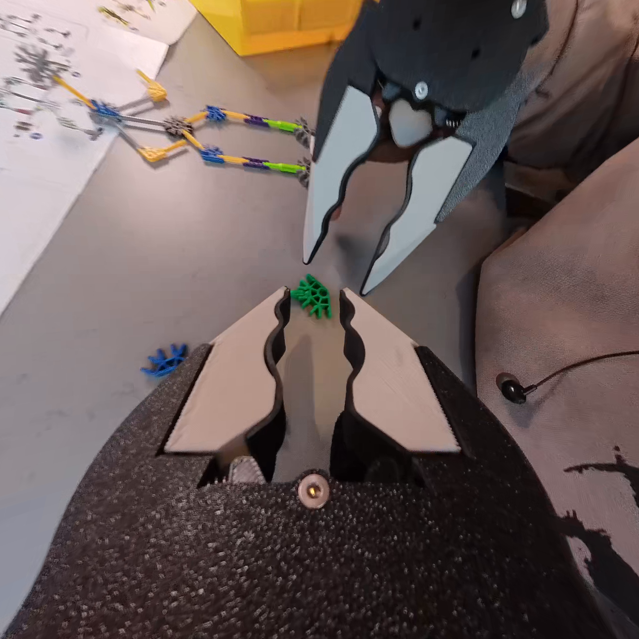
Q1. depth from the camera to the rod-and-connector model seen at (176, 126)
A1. 0.226 m.

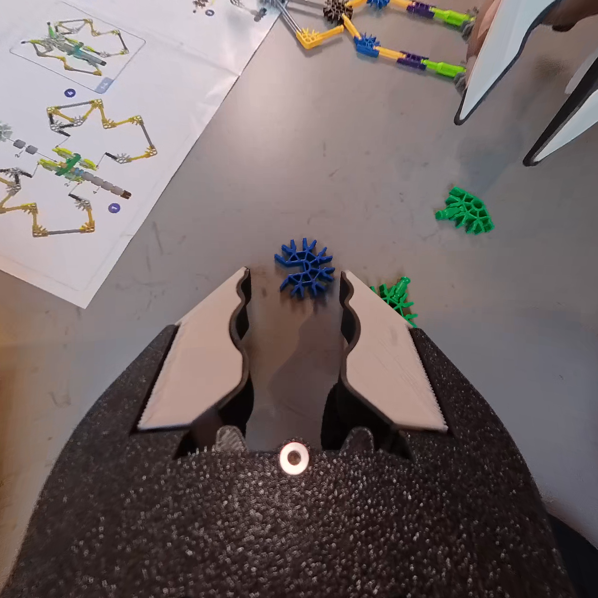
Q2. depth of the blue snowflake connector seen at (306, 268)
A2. 0.155 m.

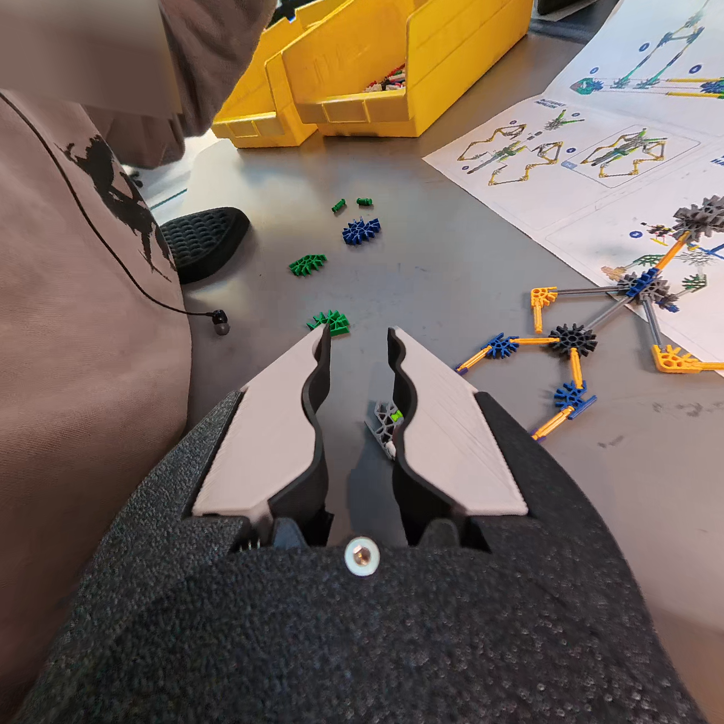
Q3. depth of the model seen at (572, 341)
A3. 0.173 m.

